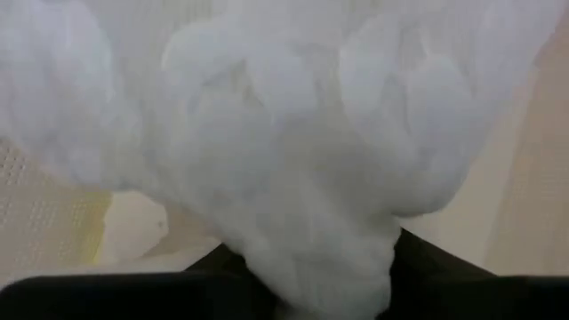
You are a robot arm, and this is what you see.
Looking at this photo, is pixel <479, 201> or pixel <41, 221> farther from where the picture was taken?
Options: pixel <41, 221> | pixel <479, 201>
pixel <479, 201>
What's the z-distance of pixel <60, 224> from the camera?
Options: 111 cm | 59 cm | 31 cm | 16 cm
16 cm
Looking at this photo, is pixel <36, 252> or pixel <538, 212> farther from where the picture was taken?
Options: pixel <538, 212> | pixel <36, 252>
pixel <538, 212>
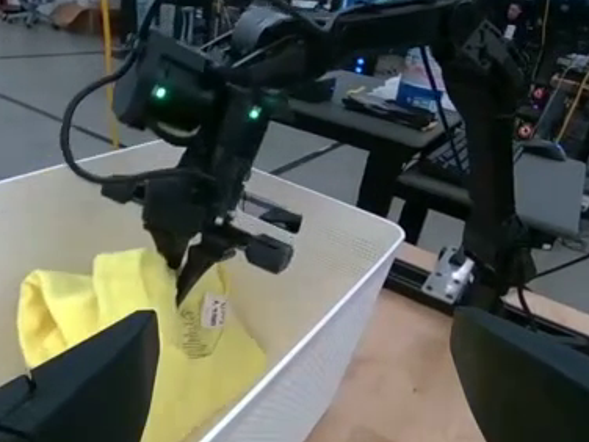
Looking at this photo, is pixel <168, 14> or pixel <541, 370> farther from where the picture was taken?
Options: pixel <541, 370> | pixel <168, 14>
pixel <168, 14>
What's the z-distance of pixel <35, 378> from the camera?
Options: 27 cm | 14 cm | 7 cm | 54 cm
7 cm
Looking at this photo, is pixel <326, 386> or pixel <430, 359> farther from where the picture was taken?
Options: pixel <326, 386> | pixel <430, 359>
pixel <430, 359>
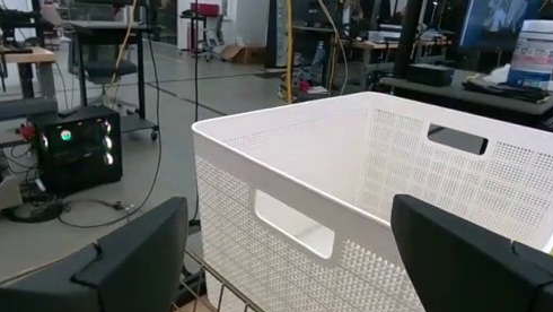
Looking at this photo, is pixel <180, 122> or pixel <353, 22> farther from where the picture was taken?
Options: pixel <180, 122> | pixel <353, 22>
pixel <353, 22>
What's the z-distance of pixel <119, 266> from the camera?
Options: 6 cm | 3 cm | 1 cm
6 cm
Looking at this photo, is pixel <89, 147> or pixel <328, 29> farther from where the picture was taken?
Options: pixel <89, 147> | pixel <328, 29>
pixel <328, 29>
